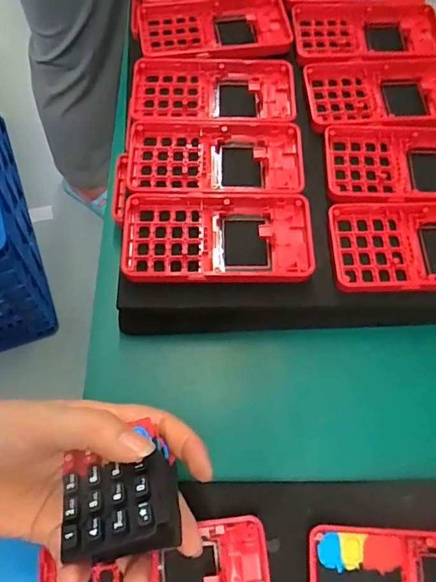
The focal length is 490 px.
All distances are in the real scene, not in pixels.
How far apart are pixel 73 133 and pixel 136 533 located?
98.5cm

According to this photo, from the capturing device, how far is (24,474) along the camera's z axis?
0.848 ft

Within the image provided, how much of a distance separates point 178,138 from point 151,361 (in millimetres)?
168

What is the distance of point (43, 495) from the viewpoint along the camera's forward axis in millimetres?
262

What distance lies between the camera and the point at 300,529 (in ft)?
0.94

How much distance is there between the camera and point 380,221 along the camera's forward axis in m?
0.34

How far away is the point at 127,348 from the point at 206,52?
0.24 meters

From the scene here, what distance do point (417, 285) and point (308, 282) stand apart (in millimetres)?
68

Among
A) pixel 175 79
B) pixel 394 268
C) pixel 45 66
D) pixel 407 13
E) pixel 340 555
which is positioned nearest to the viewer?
pixel 340 555

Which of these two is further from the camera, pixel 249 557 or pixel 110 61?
pixel 110 61

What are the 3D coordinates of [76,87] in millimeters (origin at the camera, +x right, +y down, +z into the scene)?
(-264, -380, 914)

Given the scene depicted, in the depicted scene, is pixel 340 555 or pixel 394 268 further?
pixel 394 268

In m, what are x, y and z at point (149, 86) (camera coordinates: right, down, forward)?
(-0.054, -0.160, 0.383)

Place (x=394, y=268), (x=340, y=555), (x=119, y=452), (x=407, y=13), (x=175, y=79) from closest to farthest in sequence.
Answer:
(x=119, y=452)
(x=340, y=555)
(x=394, y=268)
(x=175, y=79)
(x=407, y=13)

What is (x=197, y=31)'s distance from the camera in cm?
41.8

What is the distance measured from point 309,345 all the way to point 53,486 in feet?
0.66

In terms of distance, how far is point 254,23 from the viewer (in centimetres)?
41.2

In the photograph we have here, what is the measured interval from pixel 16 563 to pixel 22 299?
666mm

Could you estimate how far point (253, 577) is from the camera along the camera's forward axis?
27.2 cm

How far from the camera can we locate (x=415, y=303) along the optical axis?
327 mm

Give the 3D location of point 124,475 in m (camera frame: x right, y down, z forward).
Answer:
(-0.044, 0.086, 0.230)

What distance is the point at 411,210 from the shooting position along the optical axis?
33.8 cm
